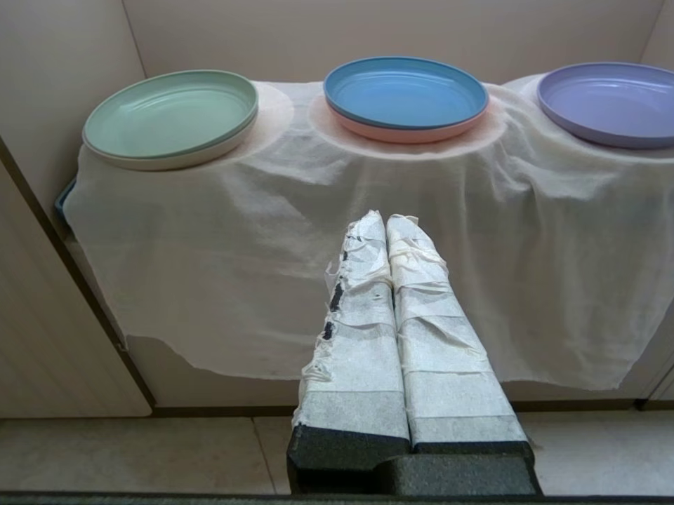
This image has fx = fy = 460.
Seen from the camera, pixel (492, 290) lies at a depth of 51.3 cm.
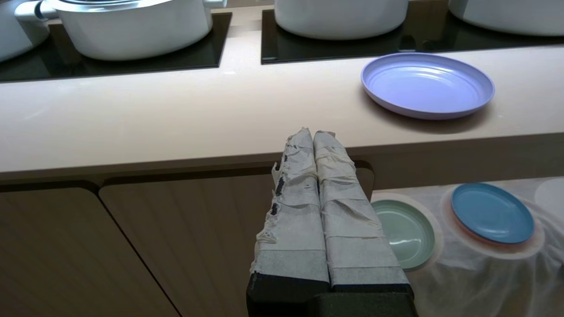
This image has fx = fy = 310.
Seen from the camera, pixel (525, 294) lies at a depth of 72.5 cm.
